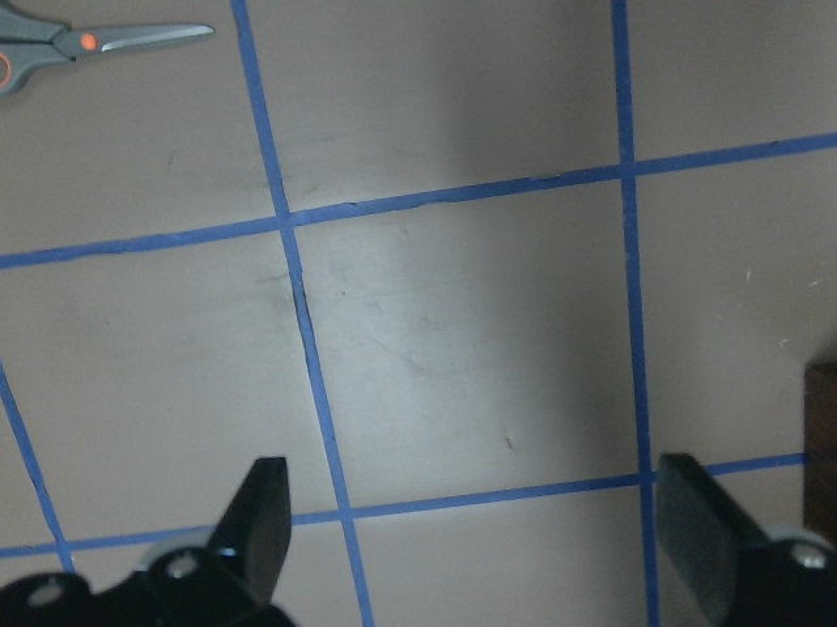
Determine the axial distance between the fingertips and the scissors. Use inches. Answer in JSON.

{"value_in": 10.2}

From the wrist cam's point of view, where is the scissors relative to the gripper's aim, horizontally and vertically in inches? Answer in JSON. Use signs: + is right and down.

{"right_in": -10.6, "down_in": -6.2}

